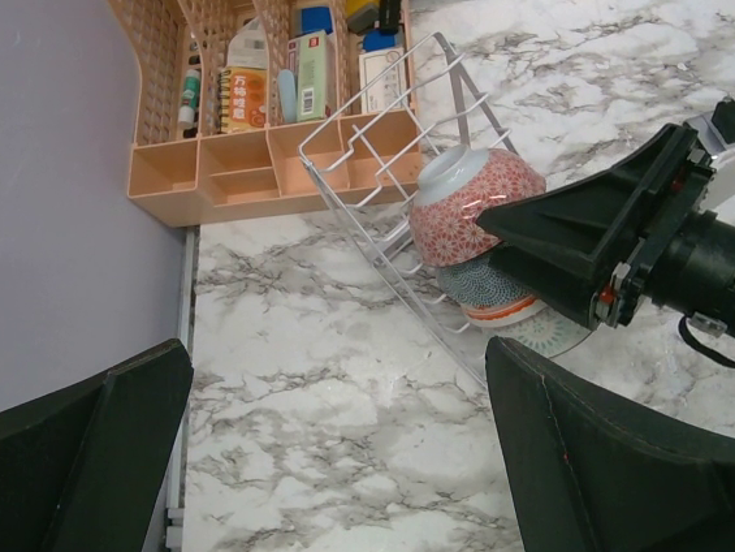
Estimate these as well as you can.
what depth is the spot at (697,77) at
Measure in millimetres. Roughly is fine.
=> 586
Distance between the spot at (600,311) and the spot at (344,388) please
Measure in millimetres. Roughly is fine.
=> 305
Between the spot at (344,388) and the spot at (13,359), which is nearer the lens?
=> spot at (13,359)
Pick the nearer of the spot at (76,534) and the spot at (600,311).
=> spot at (76,534)
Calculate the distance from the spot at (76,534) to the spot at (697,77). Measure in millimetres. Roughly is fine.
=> 712
